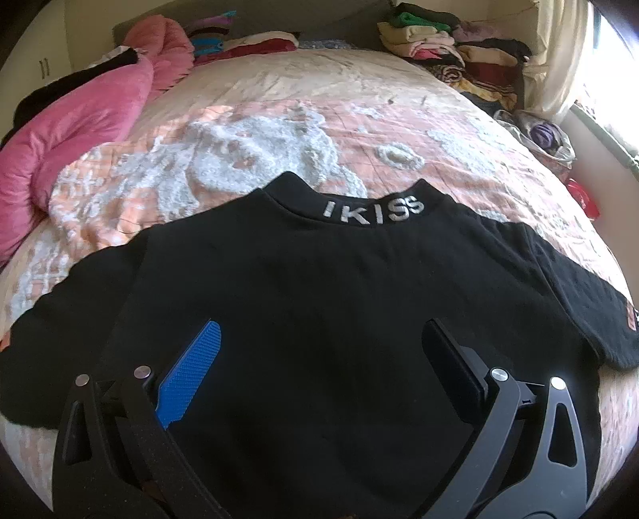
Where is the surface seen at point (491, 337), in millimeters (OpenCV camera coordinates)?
(122, 58, 134)

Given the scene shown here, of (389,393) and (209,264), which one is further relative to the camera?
(209,264)

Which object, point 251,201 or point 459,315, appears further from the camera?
point 251,201

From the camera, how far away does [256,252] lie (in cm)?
16.6

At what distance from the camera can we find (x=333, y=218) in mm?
189

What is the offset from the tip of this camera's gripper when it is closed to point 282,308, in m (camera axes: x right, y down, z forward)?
(-0.021, -0.003, 0.012)

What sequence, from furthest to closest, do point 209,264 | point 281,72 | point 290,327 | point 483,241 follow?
point 281,72 → point 483,241 → point 209,264 → point 290,327

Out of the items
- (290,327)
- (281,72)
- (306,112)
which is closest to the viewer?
(290,327)

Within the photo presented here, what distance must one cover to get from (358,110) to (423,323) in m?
0.392

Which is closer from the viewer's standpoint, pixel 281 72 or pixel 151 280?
pixel 151 280

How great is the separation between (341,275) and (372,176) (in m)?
0.140

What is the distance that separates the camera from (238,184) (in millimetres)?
232

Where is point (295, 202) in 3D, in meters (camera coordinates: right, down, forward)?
(-0.018, -0.041, 0.192)

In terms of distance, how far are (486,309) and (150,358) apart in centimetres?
22.7

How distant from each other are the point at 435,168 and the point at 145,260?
317 millimetres

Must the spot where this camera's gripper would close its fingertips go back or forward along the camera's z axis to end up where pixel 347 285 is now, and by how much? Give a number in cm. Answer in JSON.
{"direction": "forward", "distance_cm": 2.5}

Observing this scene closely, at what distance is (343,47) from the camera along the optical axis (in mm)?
1149

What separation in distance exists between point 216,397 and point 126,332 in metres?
0.077

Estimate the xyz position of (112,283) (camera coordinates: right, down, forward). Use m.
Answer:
(-0.158, 0.022, 0.138)

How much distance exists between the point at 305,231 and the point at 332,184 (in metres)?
0.081

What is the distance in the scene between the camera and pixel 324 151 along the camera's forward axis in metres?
0.275

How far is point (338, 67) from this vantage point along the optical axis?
2.273ft

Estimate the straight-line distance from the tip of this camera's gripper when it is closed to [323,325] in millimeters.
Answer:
10

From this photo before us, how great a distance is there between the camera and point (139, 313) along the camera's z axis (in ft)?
0.424

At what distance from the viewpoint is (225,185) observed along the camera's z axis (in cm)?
23.1

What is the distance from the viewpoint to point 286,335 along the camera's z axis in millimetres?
133

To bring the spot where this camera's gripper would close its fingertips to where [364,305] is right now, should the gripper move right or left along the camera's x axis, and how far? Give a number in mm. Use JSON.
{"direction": "right", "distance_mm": 29}
